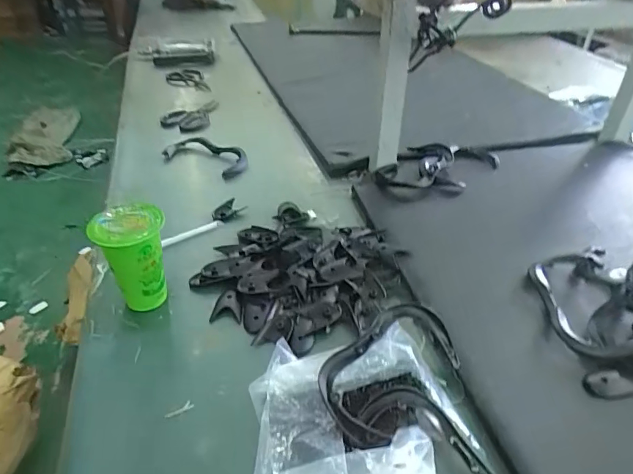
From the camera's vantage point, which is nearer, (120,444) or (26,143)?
(120,444)

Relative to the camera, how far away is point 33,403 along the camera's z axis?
1072 millimetres

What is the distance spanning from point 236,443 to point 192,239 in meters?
0.355

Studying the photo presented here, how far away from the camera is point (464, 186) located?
84.9 centimetres

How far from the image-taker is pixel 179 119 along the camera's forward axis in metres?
1.076

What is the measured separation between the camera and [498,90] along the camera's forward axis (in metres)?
1.261

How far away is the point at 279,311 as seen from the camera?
2.041 ft

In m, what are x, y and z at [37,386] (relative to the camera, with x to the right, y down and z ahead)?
(-0.651, 0.350, 1.090)

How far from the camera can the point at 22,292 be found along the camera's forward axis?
1600mm

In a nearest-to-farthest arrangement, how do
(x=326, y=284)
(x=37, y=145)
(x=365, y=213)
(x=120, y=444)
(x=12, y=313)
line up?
(x=120, y=444), (x=326, y=284), (x=365, y=213), (x=12, y=313), (x=37, y=145)

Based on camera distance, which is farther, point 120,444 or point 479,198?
point 479,198

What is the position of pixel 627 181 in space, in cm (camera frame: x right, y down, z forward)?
(59.1, -10.6, 89.1)

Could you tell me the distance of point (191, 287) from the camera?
2.182 feet

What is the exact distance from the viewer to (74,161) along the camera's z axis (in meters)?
2.161

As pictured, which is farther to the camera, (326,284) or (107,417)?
(326,284)

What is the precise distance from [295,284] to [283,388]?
17.3 centimetres

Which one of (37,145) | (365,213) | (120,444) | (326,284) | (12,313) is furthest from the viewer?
(37,145)

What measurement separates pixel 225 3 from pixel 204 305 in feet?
4.625

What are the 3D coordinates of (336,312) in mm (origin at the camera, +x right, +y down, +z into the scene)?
(26, 101, 627)

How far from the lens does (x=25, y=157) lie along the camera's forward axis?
7.029 ft

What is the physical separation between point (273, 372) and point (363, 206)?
38.4cm

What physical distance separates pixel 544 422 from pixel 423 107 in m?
0.875

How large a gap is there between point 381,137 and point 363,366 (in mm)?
527
